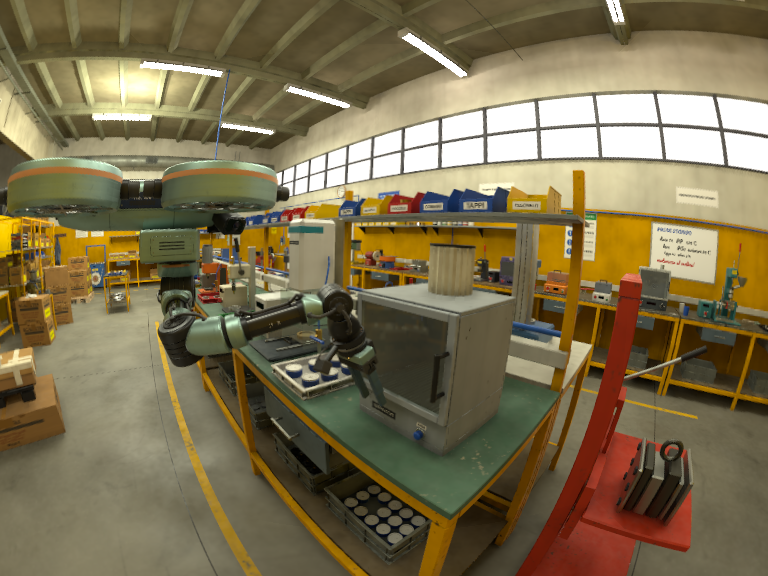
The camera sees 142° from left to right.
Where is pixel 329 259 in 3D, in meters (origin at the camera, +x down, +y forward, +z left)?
(-0.122, 1.309, 0.233)

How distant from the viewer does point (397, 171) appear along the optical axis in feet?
19.07

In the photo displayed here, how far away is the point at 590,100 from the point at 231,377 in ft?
17.46

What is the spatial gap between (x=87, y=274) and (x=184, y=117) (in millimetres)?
4407

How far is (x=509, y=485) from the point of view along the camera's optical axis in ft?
4.08

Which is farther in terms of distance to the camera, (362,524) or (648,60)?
(648,60)

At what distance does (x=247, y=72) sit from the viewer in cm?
421.9

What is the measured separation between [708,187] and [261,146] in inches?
457.20

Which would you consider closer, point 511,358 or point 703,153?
point 511,358

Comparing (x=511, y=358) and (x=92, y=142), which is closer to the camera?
(x=511, y=358)

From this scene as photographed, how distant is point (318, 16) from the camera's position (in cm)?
301.7

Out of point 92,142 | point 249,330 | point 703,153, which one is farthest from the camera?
point 92,142

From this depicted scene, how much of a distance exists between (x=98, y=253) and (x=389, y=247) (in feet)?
28.34

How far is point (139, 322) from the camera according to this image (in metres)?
4.01

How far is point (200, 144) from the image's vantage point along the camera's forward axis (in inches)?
321.29

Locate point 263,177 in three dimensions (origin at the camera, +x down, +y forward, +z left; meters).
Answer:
(-0.201, 0.511, 0.219)

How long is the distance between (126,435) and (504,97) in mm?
5921

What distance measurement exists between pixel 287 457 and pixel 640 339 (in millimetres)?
3970

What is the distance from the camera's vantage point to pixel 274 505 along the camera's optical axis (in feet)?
4.18

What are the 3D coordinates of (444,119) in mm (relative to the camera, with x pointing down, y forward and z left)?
(-2988, 4879, -1073)

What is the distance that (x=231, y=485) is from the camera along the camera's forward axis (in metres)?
1.35

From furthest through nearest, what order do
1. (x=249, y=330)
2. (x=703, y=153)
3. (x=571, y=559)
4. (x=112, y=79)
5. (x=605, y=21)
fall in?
1. (x=112, y=79)
2. (x=605, y=21)
3. (x=703, y=153)
4. (x=571, y=559)
5. (x=249, y=330)

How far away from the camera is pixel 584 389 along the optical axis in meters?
2.59
